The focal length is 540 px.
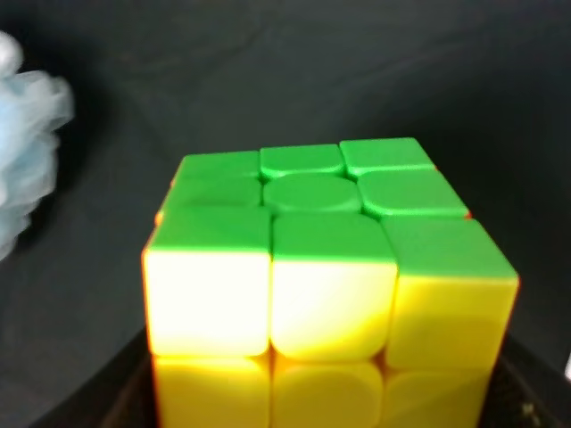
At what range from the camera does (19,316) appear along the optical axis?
0.32 m

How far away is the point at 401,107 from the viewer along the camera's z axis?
34.0 centimetres

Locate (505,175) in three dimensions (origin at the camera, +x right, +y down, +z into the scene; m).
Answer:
(0.134, -0.022, 0.334)

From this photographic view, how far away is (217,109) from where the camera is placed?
33.8 centimetres

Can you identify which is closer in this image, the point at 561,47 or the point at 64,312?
the point at 64,312

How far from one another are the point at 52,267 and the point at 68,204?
38 mm

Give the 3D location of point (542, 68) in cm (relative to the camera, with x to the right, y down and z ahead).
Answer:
(16.1, -9.0, 34.4)

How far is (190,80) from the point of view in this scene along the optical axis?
340 millimetres

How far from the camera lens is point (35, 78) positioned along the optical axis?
0.28 meters

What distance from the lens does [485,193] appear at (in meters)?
0.33

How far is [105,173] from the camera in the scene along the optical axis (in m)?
0.33

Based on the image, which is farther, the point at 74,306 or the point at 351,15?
the point at 351,15

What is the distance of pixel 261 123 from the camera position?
1.108ft

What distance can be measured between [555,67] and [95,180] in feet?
0.96

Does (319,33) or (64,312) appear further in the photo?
(319,33)

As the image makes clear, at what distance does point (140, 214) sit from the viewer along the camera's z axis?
0.33m

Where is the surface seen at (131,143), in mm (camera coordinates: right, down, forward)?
(-94, -42, 334)

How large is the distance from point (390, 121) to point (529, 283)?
0.13 m

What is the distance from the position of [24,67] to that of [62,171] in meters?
0.07

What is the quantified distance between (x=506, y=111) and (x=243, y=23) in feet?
0.57

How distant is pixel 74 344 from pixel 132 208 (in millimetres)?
85
